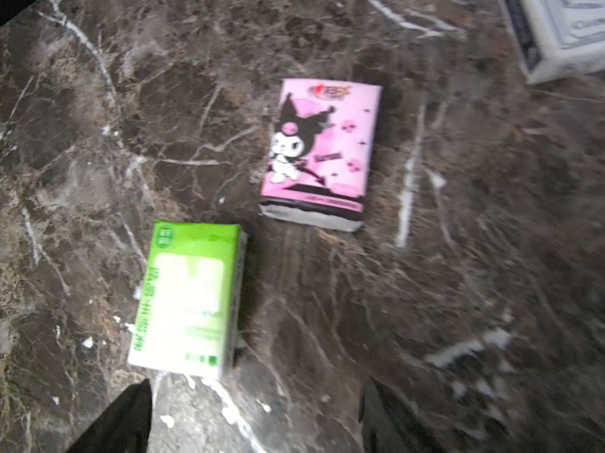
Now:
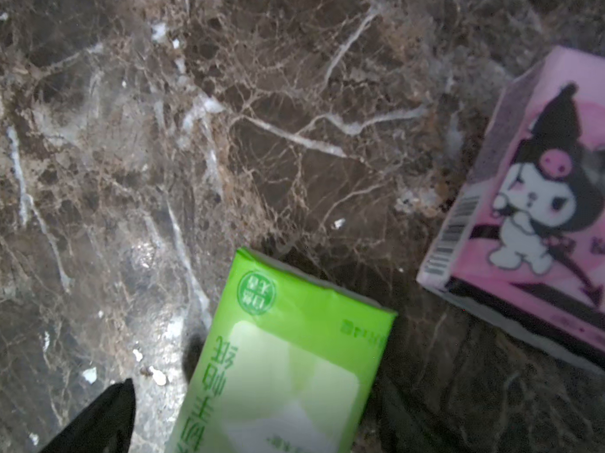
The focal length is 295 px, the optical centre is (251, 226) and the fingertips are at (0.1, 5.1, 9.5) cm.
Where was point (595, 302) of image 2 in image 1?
[323, 184]
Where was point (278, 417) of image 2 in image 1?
[186, 296]
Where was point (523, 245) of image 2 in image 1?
[284, 169]
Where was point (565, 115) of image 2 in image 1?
[289, 106]
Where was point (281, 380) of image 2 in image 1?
[184, 275]
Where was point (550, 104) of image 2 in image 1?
[283, 104]
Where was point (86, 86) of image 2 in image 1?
[67, 171]
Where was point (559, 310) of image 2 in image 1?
[308, 193]
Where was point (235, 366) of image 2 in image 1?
[160, 278]
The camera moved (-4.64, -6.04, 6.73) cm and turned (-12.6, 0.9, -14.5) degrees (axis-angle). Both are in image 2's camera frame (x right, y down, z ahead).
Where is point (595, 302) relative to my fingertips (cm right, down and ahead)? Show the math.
In image 1: (323, 184)
Lens distortion: small
With the camera's turn undone = (323, 184) rotated by (12.6, -0.9, 14.5) degrees = (339, 136)
Disparity in x = 339 − 595 = -256 px
Pixels from centre = 339 − 251 = 88 px
Depth = (focal length × move right − pixels from centre × move ahead) / disparity = (295 × (-4.64) − 88 × 6.73) / (-256) = (-1368.8 − 592.24) / (-256) = -1961.04 / (-256) = 7.7 cm
Right of the camera ≈ 9.0 cm
Down from the camera ≈ 1.8 cm
Offset = (right, down, depth) − fingertips = (9.0, 1.8, 7.7) − (0.1, 5.1, 9.5) = (8.9, -3.3, -1.8) cm
Between the fingers? no
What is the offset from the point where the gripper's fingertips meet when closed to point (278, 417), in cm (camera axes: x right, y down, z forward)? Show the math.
In image 1: (186, 296)
Lens distortion: small
With the camera's turn undone = (186, 296) rotated by (12.6, -0.9, 14.5) degrees = (175, 212)
Disparity in y = 212 − 417 = -205 px
Pixels from centre = 212 − 226 = -14 px
Depth = (focal length × move down − pixels from centre × move ahead) / disparity = (295 × (-6.04) − (-14) × 6.73) / (-205) = (-1781.8 − (-94.22)) / (-205) = -1687.58 / (-205) = 8.2 cm
Right of the camera ≈ 0.7 cm
Down from the camera ≈ 5.0 cm
Offset = (right, down, depth) − fingertips = (0.7, 5.0, 8.2) − (0.1, 5.1, 9.5) = (0.6, -0.1, -1.3) cm
Between the fingers? yes
